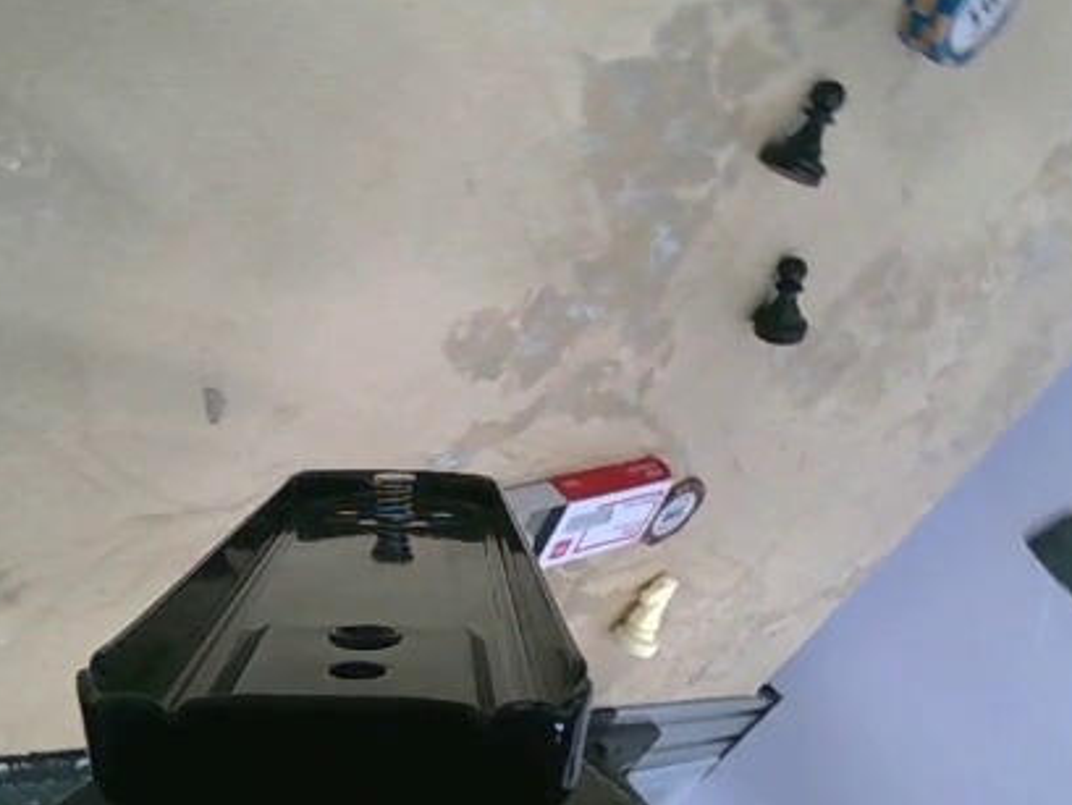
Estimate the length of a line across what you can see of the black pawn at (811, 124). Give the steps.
True size ~ 3.4 cm
Edges: (786, 176), (833, 82)
Size in pixels = sqrt((833 - 786)**2 + (176 - 82)**2) = 105 px
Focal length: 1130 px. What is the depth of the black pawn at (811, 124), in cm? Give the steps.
Depth = focal length * true size / size in pixels = 1130 * 3.4 / 105 = 36.6 cm
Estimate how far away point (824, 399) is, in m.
0.556
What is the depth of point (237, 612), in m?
0.102
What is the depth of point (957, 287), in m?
0.563
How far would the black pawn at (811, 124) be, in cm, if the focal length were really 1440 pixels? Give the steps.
Depth = focal length * true size / size in pixels = 1440 * 3.4 / 105 = 46.6 cm
